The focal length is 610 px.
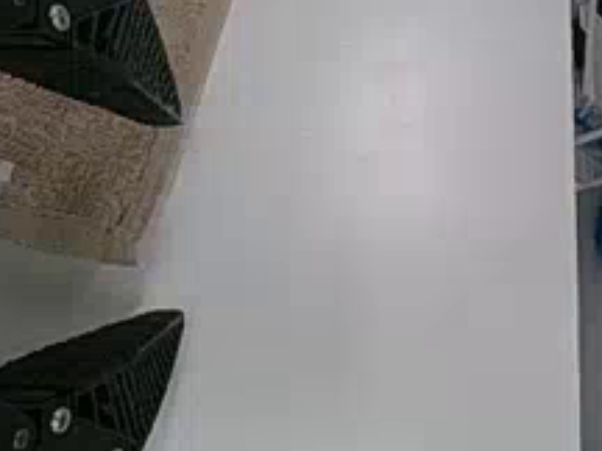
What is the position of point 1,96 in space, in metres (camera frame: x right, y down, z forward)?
(-0.091, -0.040, 0.202)

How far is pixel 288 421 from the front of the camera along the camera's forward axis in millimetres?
226

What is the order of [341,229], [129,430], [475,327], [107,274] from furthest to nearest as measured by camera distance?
[475,327]
[341,229]
[107,274]
[129,430]

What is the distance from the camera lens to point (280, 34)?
0.268m

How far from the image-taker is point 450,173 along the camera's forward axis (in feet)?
1.014

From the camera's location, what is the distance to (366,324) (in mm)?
256

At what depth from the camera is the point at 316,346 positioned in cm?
24.0

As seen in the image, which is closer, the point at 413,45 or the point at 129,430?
the point at 129,430

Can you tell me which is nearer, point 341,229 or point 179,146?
point 179,146

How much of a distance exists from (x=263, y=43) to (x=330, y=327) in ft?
0.404

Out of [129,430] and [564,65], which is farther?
[564,65]

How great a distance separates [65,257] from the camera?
0.654 ft

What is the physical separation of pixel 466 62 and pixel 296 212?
16.1 cm

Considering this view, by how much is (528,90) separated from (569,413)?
20.0cm

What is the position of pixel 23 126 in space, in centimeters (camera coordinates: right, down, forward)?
(-8.5, -3.1, 20.4)

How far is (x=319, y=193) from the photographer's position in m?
0.259

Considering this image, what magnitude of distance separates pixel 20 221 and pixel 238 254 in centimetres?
7.2

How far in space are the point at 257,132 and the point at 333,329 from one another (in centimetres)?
8.6

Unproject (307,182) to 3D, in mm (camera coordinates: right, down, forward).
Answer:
(4, -18, 258)

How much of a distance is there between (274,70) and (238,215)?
6.8 centimetres

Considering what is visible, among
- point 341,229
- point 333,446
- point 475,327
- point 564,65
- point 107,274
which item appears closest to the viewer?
point 107,274

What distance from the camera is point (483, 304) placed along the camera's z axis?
300 mm

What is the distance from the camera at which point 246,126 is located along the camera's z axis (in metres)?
0.248
